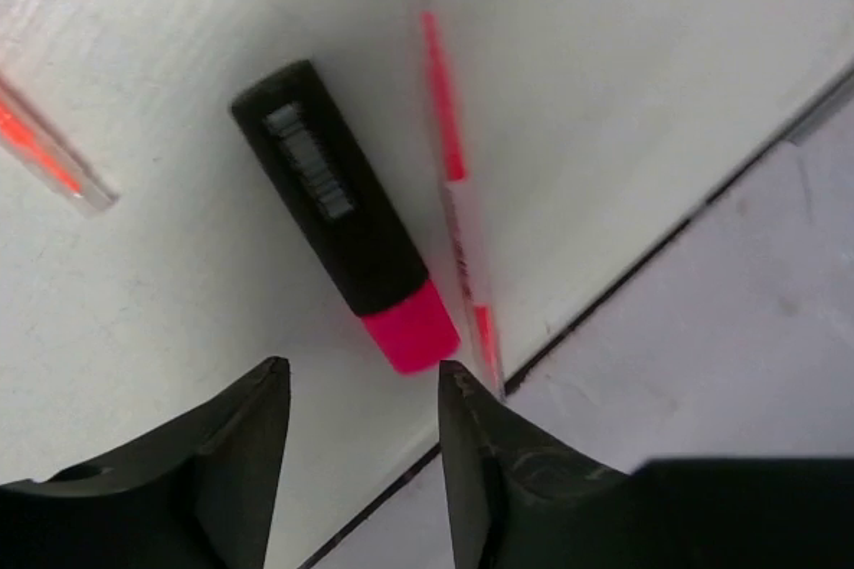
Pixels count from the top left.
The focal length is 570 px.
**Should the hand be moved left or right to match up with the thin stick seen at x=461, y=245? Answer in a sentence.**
Relative to my fingers, the thin stick seen at x=461, y=245 is on my right.

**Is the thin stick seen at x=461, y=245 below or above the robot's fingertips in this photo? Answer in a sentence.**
In the photo, the thin stick seen at x=461, y=245 is above the robot's fingertips.

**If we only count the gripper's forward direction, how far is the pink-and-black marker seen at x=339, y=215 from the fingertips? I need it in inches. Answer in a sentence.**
Along where the gripper points, the separation between its tips and the pink-and-black marker seen at x=339, y=215 is 1.4in.

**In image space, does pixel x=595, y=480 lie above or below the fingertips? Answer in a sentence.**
In the photo, pixel x=595, y=480 is below the fingertips.

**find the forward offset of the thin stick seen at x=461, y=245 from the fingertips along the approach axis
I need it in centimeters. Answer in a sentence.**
The gripper's remaining advance to be level with the thin stick seen at x=461, y=245 is 4.8cm.

